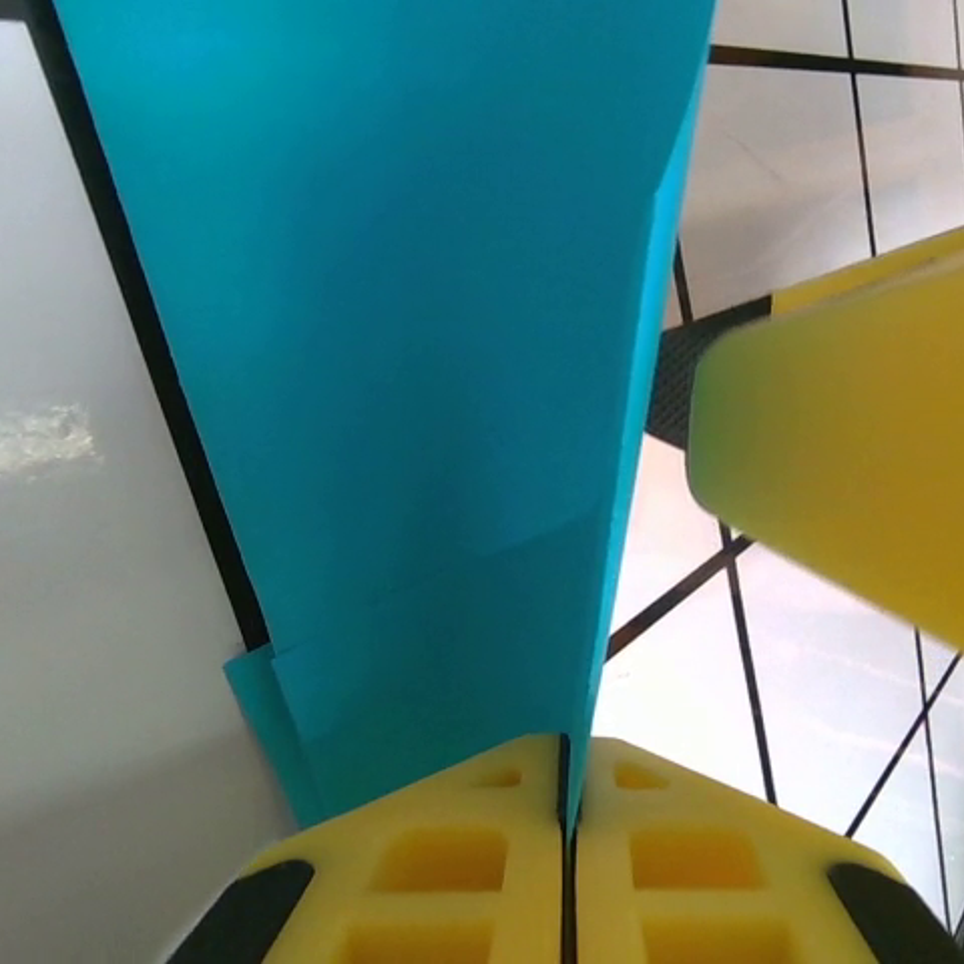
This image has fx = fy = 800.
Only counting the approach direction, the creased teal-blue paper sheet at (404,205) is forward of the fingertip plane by 1.0 inches.
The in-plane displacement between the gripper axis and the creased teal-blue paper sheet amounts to 0.7 inches to the left and 2.4 inches up.
